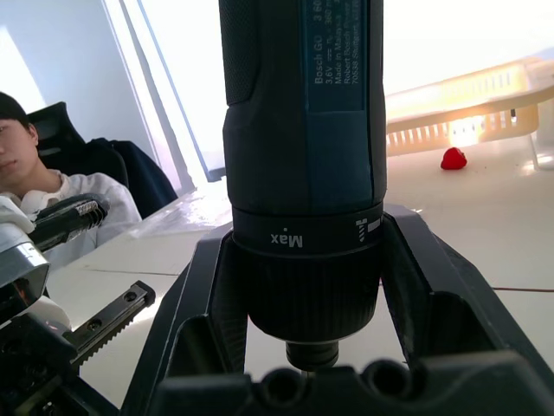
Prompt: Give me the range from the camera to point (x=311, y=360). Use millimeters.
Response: The camera is 88 millimeters from point (x=311, y=360).

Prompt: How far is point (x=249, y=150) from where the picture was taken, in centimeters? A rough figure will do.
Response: I'd say 7 centimeters.

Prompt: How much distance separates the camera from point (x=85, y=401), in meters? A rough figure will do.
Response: Roughly 0.12 meters from the viewpoint.

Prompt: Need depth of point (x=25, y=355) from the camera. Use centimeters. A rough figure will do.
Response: Somewhere near 12 centimeters.

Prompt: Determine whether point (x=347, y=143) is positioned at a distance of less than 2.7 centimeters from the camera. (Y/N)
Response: N.

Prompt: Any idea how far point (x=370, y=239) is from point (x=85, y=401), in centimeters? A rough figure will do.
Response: About 12 centimeters apart.

